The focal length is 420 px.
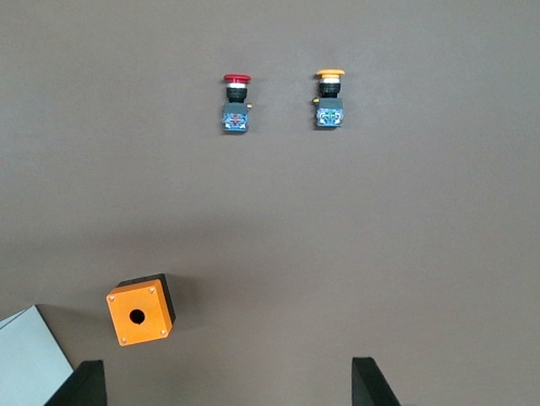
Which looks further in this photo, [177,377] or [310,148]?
[177,377]

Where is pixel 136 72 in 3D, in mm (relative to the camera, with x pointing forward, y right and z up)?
(595, -191, 186)

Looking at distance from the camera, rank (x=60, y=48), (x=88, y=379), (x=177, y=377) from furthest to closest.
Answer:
(x=177, y=377) > (x=60, y=48) > (x=88, y=379)

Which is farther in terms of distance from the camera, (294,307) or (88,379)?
(294,307)

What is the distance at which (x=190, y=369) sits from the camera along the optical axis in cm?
65.8

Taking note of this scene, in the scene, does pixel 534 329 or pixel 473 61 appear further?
pixel 534 329

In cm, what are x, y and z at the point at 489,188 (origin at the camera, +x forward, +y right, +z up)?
(63.1, 32.6, 2.1)

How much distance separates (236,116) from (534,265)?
50.4 centimetres

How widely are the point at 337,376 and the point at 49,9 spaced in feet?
2.280

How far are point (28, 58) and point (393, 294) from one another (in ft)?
2.102

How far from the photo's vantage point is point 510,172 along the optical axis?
2.064 ft

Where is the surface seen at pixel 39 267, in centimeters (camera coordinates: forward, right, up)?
(62.8, -35.4, -9.9)

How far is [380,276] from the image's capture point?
2.119 feet

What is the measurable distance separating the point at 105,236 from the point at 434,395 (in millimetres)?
580

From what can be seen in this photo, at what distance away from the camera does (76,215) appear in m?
0.620

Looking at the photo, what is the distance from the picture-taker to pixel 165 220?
0.625m

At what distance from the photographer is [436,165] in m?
0.625

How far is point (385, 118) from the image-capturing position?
614 mm

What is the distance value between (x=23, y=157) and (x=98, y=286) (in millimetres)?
220

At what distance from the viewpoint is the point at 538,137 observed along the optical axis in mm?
623

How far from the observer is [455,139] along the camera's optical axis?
621mm

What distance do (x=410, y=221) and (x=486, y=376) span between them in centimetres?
28.7

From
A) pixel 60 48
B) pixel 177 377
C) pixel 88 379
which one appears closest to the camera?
pixel 88 379
